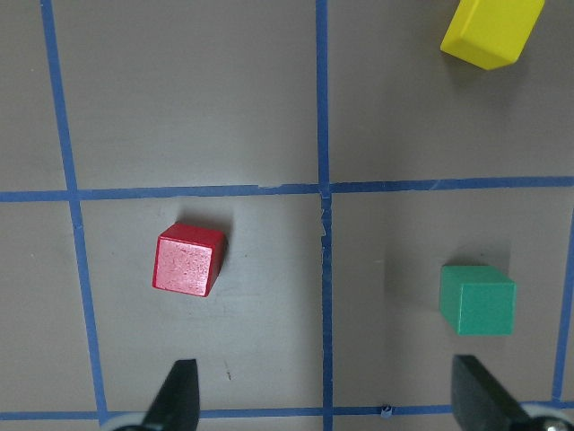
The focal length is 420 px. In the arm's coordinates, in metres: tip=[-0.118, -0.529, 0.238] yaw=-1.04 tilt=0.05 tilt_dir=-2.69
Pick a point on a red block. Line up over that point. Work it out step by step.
Red block: pixel (190, 250)
Spot straight below the gripper: (305, 235)
Error right in the image ≈ -0.099 m
Error up in the image ≈ -0.001 m
Image right, in the arm's axes = (cos(yaw), sin(yaw)) = (cos(-1.04), sin(-1.04)) = (0.506, -0.862)
Image up, in the arm's axes = (-sin(yaw), cos(yaw)) = (0.862, 0.506)
Move = error right · image right + error up · image up = -0.099 · (0.506, -0.862) + (-0.001) · (0.862, 0.506) = (-0.051, 0.085) m
Goal = tip + move = (-0.118, -0.529) + (-0.051, 0.085) = (-0.169, -0.444) m
Distance to move = √((-0.051)² + 0.085²) = 0.099 m
Lined up before the move (within 0.02 m)? 0.099 ≥ 0.02, so no
